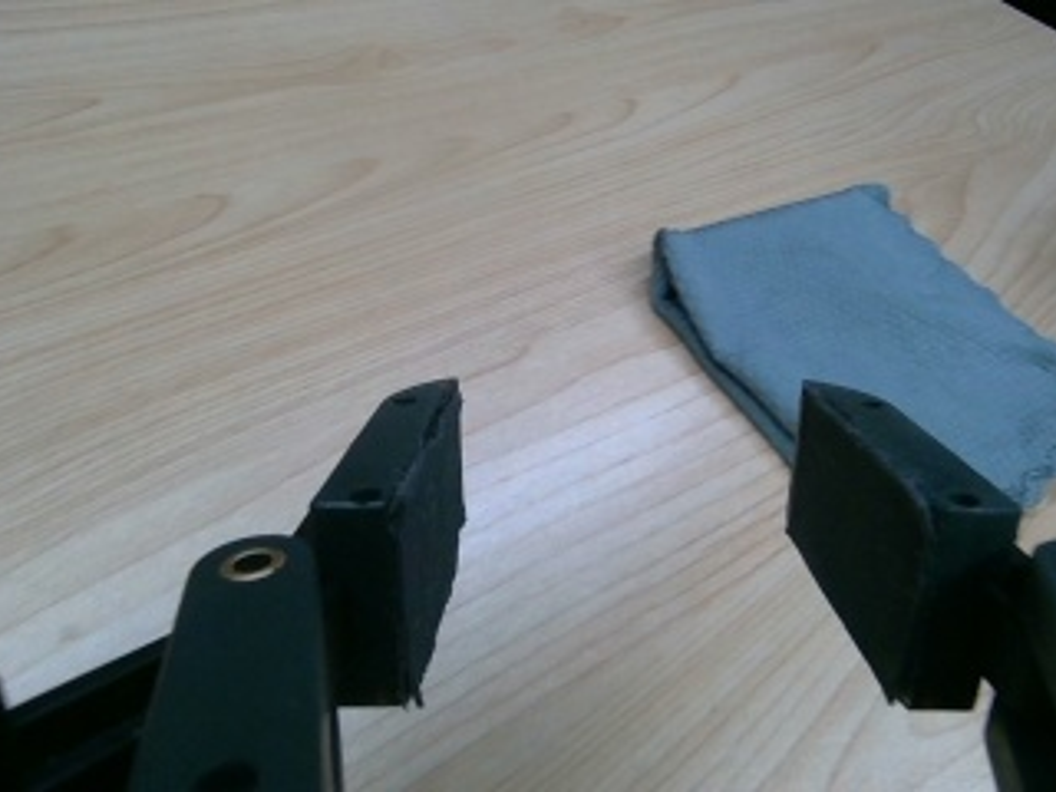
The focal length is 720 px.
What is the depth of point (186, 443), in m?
0.164
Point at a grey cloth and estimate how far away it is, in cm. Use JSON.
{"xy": [803, 288], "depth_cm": 23.1}
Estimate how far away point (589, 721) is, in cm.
14.2
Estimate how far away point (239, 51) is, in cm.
26.8
